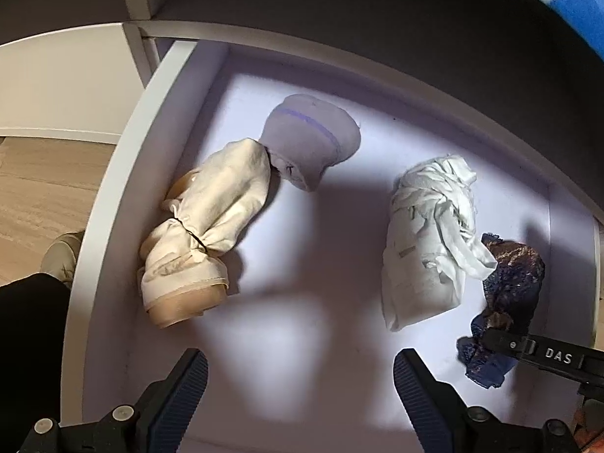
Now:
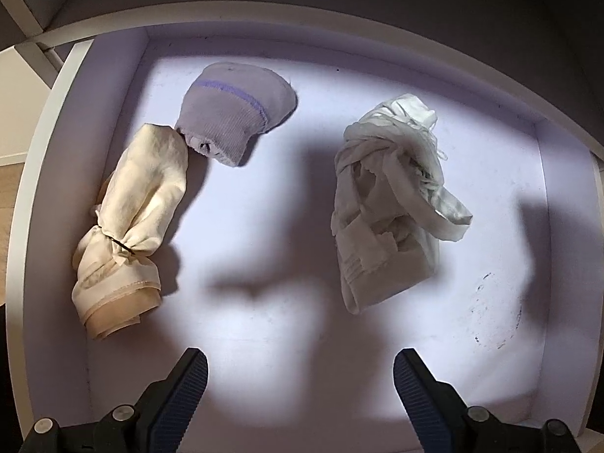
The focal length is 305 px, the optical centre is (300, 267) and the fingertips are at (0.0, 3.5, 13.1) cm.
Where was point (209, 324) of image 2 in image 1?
[259, 326]
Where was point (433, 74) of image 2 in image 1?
[469, 133]
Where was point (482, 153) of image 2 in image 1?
[502, 207]
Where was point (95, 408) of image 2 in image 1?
[126, 394]
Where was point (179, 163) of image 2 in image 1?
[266, 179]
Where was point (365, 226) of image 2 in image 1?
[418, 260]
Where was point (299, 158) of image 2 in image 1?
[357, 192]
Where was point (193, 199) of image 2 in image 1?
[262, 212]
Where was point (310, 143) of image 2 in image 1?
[368, 180]
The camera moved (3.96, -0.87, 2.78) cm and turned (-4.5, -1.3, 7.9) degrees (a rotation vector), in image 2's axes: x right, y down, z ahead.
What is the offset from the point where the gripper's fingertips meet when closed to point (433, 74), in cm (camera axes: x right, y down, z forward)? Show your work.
In image 1: (469, 133)
Lens distortion: too large to triangulate
Depth by eye ≈ 20.7 cm
Right of the camera ≈ 11.6 cm
Down from the camera ≈ -16.9 cm
From the fingertips = (right, down, depth) − fingertips = (11.6, -16.9, 20.7) − (0.0, 3.5, 13.1) = (11.6, -20.4, 7.6) cm
Would closing now pinch that exact spot? no
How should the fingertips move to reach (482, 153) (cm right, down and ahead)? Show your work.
In image 1: (502, 207)
Lens distortion: too large to triangulate
Depth by eye ≈ 21.7 cm
Right of the camera ≈ 15.8 cm
Down from the camera ≈ -9.9 cm
From the fingertips = (right, down, depth) − fingertips = (15.8, -9.9, 21.7) − (0.0, 3.5, 13.1) = (15.8, -13.4, 8.6) cm
Would closing now pinch that exact spot? no
